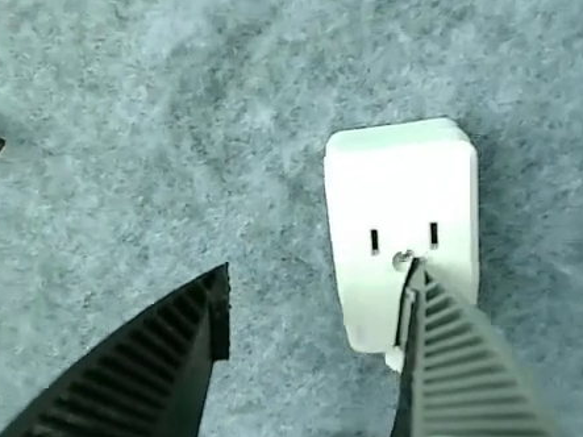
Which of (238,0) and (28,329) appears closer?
(238,0)

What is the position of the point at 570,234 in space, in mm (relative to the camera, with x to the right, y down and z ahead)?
(69, 4, 152)

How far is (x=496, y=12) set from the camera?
13.3cm

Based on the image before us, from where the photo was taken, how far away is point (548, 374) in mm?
168

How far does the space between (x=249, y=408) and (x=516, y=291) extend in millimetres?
81

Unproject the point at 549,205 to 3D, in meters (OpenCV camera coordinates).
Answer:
(0.063, -0.003, 0.150)

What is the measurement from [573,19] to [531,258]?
0.058 m

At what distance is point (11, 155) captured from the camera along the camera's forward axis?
145mm

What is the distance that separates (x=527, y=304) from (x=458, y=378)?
0.240ft

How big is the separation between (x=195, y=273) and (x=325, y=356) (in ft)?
0.142

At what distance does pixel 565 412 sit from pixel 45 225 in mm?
152

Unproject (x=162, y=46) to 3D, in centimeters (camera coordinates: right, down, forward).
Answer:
(-3.0, -4.0, 13.6)

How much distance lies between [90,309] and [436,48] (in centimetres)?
11.2

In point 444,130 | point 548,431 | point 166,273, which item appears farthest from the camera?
point 166,273

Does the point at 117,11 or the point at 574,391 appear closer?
the point at 117,11

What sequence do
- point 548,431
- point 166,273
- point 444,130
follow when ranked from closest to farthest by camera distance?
1. point 548,431
2. point 444,130
3. point 166,273

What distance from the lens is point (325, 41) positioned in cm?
13.5

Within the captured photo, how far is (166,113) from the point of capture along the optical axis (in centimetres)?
14.1

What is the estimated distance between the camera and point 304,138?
144 mm

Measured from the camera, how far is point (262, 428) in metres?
0.177

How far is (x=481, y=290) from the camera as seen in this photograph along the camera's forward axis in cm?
15.9

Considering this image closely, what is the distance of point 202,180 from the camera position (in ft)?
0.484

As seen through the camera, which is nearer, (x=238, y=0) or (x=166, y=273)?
(x=238, y=0)
